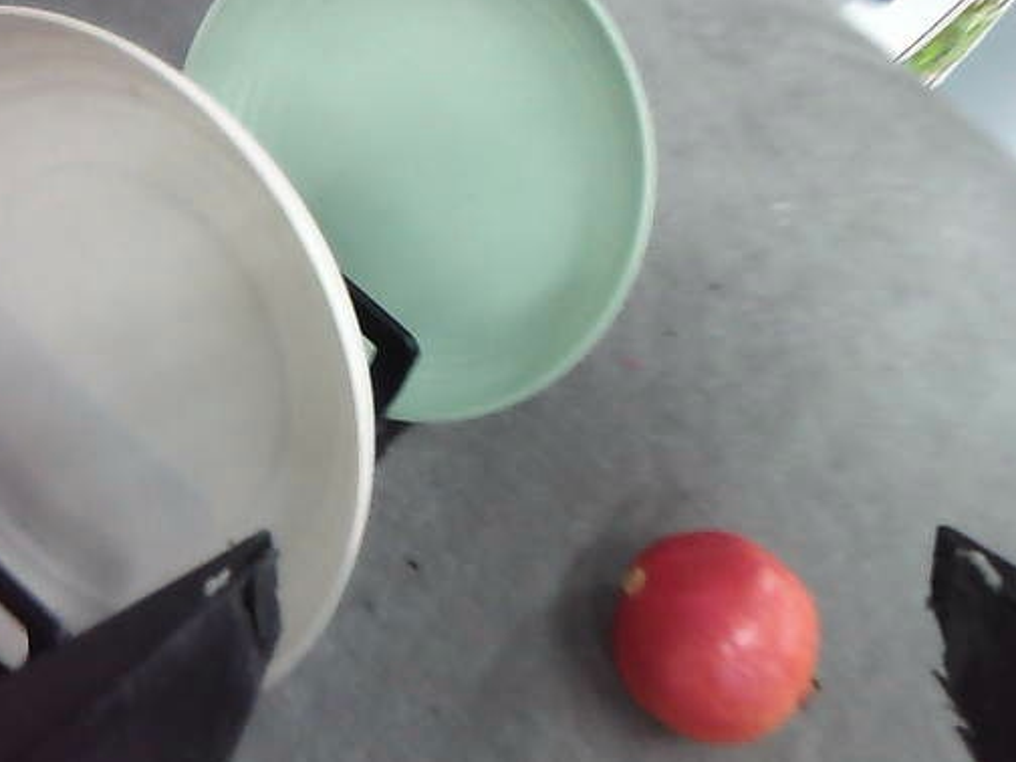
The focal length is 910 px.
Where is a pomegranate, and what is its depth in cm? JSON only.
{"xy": [716, 625], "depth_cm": 35.2}
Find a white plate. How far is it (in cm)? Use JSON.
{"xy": [158, 390], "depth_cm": 29.2}
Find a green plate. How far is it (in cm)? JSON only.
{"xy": [434, 77], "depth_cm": 38.9}
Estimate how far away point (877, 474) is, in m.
0.531
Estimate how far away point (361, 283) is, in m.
0.401
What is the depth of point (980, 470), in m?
0.569
